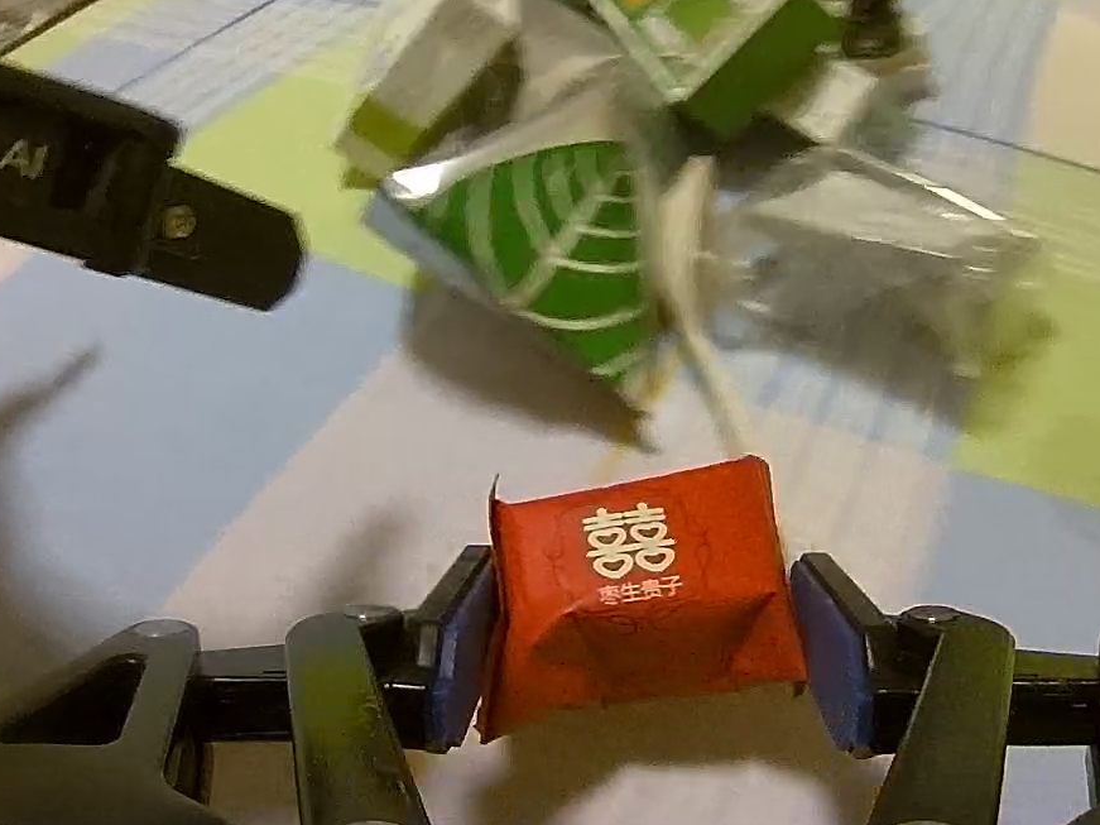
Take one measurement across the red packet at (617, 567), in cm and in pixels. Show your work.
True size ≈ 3.2 cm
Endpoints: (603, 487), (642, 700)
Size in pixels = √((642 − 603)² + (700 − 487)²) = 217 px
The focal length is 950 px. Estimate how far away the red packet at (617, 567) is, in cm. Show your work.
Depth = focal length × true size / size in pixels = 950 × 3.2 / 217 = 14.0 cm
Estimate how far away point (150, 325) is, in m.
0.249
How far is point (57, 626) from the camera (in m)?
0.175
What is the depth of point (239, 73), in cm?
36.9
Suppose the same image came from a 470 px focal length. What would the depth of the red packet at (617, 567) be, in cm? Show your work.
Depth = focal length × true size / size in pixels = 470 × 3.2 / 217 = 6.9 cm
